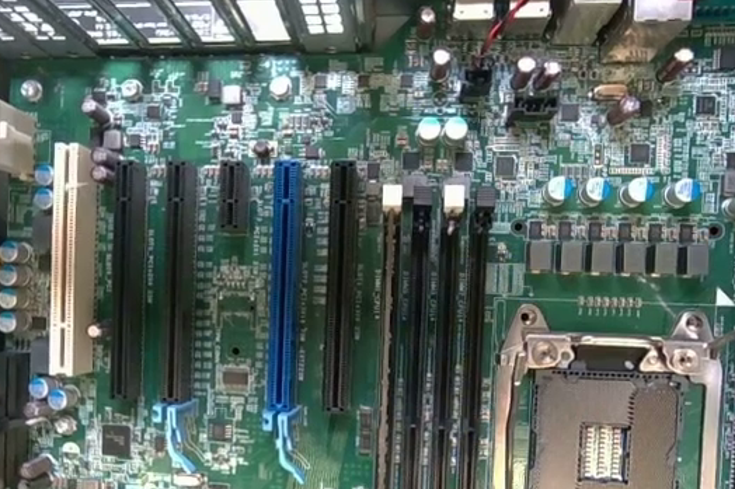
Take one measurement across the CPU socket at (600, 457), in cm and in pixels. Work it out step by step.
Actual size ≈ 7.8 cm
Edges: (493, 453), (718, 463)
Size in the image = √((718 − 493)² + (463 − 453)²) = 225 px
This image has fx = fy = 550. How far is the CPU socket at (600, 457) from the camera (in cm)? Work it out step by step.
Distance = focal length × actual size ÷ size in the image = 550 × 7.8 ÷ 225 = 19.1 cm
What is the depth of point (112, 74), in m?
0.21
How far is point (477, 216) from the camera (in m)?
0.19
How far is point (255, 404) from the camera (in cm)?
21.1
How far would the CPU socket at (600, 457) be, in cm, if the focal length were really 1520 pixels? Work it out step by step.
Distance = focal length × actual size ÷ size in the image = 1520 × 7.8 ÷ 225 = 52.7 cm
